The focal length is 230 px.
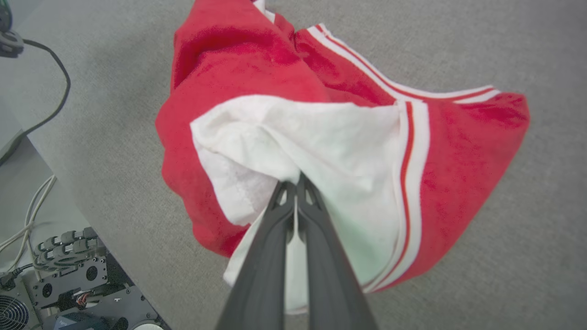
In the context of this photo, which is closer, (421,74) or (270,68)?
(270,68)

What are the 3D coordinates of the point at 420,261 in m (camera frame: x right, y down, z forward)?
(0.076, 0.058, 0.130)

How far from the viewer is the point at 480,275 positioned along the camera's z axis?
0.128m

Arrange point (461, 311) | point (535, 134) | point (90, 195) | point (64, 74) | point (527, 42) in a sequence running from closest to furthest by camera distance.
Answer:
1. point (461, 311)
2. point (535, 134)
3. point (527, 42)
4. point (90, 195)
5. point (64, 74)

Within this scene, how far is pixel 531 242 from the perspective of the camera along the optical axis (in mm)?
128

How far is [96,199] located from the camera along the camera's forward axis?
0.684 ft

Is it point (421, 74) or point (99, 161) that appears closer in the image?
point (421, 74)

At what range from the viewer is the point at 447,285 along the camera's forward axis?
0.427 feet

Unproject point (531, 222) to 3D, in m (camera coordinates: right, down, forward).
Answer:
(0.150, 0.038, 0.131)

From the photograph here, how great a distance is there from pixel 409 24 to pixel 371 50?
48 mm

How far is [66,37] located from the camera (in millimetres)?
283

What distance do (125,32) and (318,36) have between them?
0.233 meters

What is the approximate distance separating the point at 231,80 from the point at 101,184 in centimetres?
17.9

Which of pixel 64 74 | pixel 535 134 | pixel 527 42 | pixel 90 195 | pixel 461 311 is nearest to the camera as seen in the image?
pixel 461 311

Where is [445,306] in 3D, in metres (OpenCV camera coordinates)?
(0.091, 0.086, 0.128)

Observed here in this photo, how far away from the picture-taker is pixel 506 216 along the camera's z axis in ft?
0.441

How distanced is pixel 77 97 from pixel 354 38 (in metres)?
0.306

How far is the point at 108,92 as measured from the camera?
0.234 meters

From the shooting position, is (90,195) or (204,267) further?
(90,195)

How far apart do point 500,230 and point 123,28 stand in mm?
408

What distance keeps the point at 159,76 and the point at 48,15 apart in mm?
308

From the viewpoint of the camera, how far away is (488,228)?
13.4 centimetres

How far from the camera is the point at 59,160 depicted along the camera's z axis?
0.233 m
